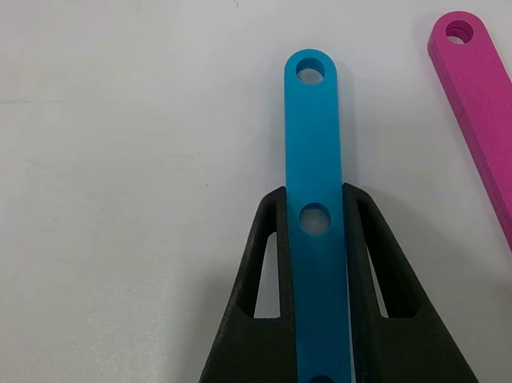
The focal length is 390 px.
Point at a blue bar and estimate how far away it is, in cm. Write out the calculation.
Pixel: (311, 136)
Edges: (306, 49), (325, 377)
Apparent span = sqrt((325 - 306)**2 + (377 - 49)**2) = 329 px
Real span ~ 10.4 cm
Depth = focal length * real span / apparent span = 390 * 10.4 / 329 = 12.3 cm
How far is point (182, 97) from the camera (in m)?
0.137
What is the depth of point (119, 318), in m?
0.123
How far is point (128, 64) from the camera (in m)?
0.142
